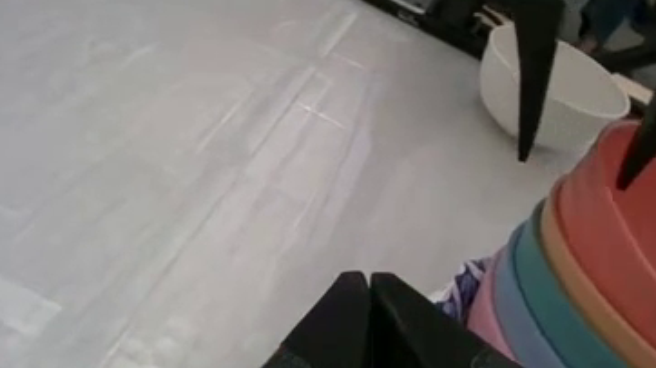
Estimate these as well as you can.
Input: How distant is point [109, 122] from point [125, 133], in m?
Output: 0.015 m.
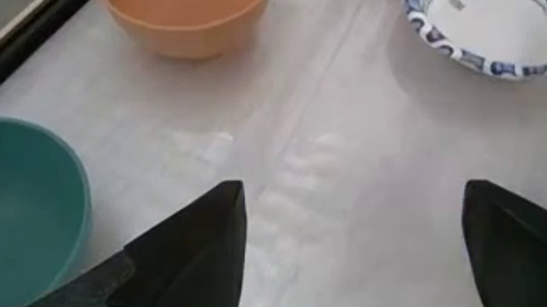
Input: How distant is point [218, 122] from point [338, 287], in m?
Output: 0.168 m.
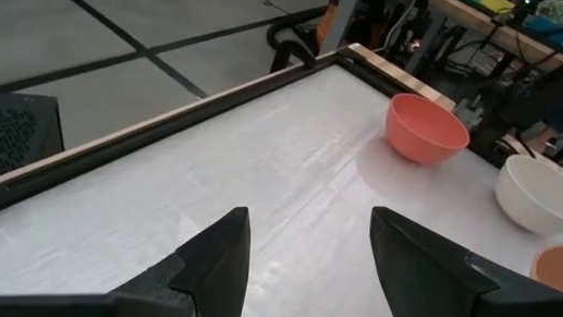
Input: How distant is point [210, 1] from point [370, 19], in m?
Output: 1.469 m.
